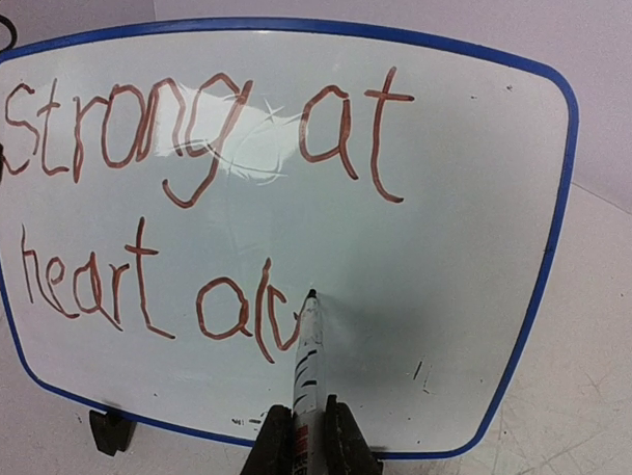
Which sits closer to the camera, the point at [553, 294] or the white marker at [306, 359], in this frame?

The white marker at [306, 359].

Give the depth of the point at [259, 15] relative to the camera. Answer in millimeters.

~526 millimeters.

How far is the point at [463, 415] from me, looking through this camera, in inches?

~6.5 inches.

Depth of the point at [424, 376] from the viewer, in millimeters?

~158 millimeters.

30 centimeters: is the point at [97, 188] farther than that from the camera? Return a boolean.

False

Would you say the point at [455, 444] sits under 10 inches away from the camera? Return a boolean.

True

